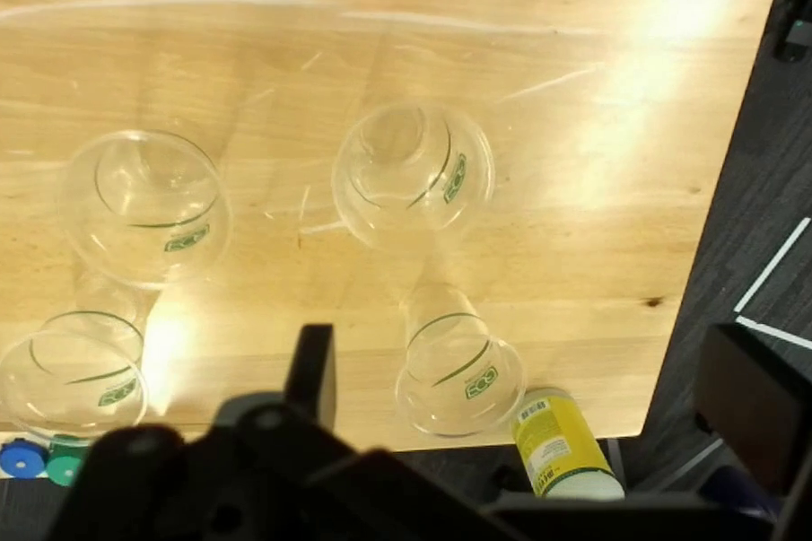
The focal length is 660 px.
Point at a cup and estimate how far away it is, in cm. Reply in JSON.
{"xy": [461, 384], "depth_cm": 60.4}
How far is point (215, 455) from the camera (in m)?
0.11
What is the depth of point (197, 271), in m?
0.51
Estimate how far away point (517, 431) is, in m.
0.61
